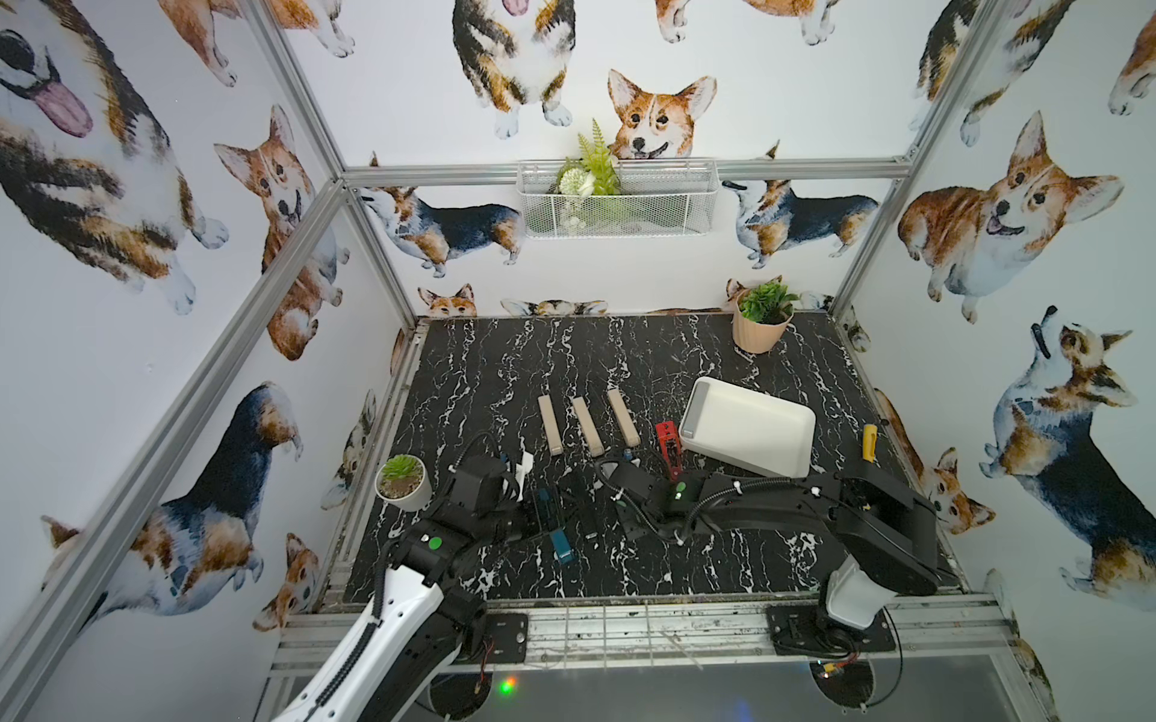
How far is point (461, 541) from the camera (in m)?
0.55
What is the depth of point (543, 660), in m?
0.73
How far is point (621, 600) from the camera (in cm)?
80.6
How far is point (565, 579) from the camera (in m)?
0.81
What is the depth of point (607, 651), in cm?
74.2
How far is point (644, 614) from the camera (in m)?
0.79
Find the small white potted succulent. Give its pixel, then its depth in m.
(403, 482), 0.848 m
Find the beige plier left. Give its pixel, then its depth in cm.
(553, 430), 98.3 cm
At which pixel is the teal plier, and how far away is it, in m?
(563, 551), 0.823 m
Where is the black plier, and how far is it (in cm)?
(588, 518), 88.5 cm
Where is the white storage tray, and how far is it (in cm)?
(765, 434), 102.3 cm
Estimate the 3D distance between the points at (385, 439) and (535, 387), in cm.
35.7
